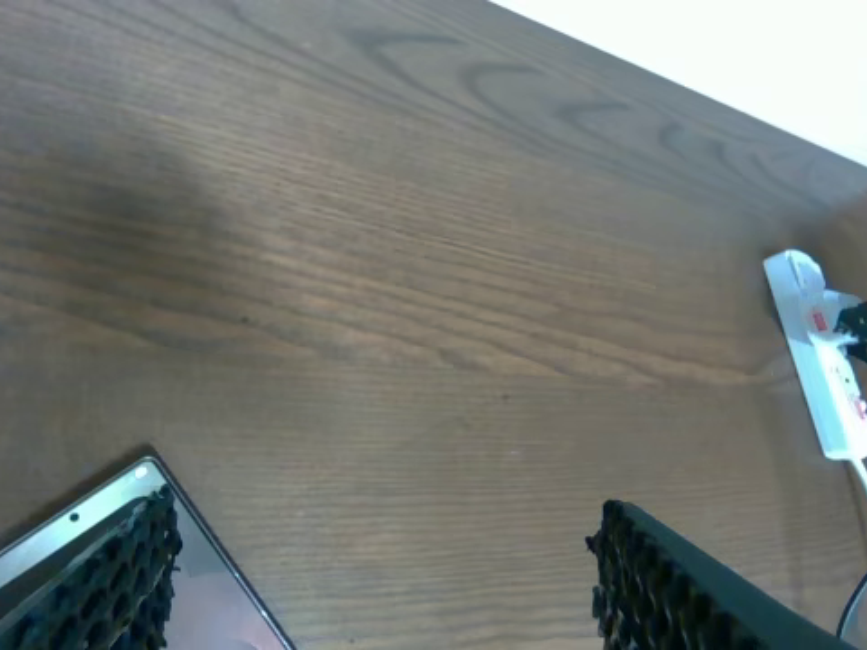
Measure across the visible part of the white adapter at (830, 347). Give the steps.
Physical span ≈ 20.3 cm
Endpoints: (801, 252), (864, 457)
Span in the image = √((864 - 801)² + (457 - 252)²) = 214 px
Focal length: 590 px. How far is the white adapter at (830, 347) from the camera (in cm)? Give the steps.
Depth = focal length · physical span / span in the image = 590 · 20.3 / 214 = 56.0 cm
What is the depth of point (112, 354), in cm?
28.0
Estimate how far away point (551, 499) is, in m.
0.38
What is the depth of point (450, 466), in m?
0.35
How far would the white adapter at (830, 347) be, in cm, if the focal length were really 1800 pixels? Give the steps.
Depth = focal length · physical span / span in the image = 1800 · 20.3 / 214 = 170.7 cm
